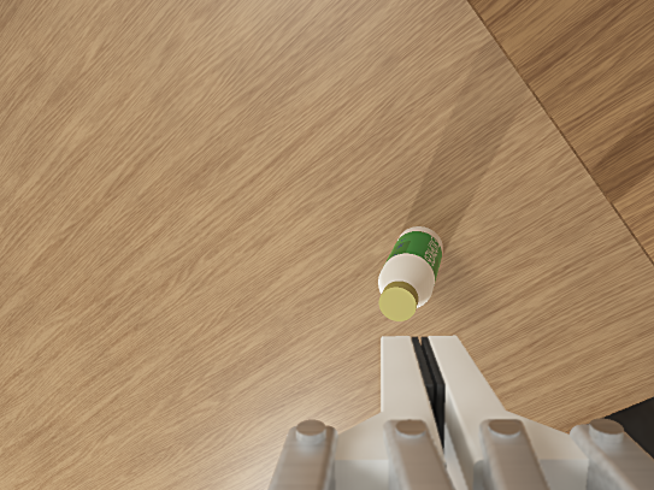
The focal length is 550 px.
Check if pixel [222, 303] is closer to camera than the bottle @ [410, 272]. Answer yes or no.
No
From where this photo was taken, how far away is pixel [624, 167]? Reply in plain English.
Pixel [624, 167] is at a depth of 134.0 centimetres.
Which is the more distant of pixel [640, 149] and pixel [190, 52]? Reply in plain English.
For pixel [640, 149] versus pixel [190, 52], the deeper object is pixel [640, 149].
